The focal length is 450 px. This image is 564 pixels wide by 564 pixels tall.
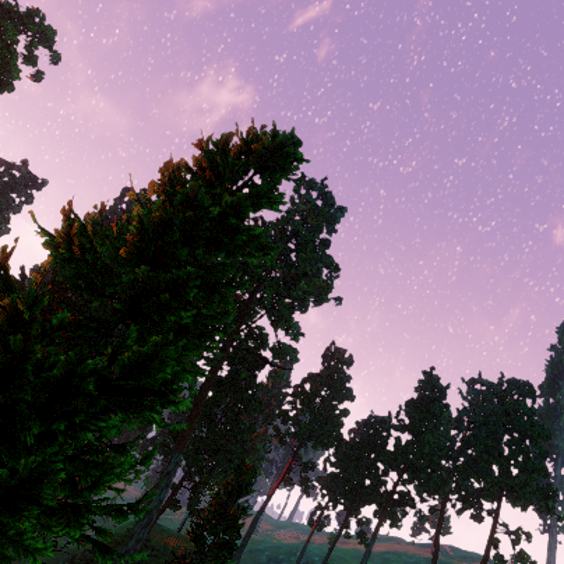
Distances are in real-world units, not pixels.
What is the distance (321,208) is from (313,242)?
5287mm

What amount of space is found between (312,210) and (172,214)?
49.9 meters

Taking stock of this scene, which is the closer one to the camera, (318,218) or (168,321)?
(168,321)

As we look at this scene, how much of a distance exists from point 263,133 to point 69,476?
11998 millimetres

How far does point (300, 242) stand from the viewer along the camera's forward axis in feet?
197

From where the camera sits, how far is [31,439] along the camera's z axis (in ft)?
29.8

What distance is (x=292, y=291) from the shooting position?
5932cm

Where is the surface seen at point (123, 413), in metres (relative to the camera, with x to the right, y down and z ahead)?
(-3.48, 2.96, 10.79)

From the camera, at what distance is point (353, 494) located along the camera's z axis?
190 feet

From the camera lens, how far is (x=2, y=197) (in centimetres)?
7992

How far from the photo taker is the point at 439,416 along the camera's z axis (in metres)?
58.6

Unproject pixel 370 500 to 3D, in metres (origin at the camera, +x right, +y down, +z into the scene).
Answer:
(11.50, 27.37, 56.11)

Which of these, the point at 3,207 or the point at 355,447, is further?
the point at 3,207

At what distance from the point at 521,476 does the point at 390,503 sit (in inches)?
677

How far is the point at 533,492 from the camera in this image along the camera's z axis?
52.4 meters

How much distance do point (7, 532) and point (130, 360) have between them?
3538 mm

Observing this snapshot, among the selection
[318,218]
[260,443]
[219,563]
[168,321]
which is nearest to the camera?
[168,321]

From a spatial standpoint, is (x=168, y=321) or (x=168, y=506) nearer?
(x=168, y=321)

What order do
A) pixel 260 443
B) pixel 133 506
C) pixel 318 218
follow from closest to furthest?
pixel 133 506 → pixel 318 218 → pixel 260 443

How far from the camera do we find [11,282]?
34.6 feet

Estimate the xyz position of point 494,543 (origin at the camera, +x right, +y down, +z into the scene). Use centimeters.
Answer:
(2758, 3355, 5544)

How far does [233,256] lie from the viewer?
1466 centimetres

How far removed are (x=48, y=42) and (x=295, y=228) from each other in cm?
4449
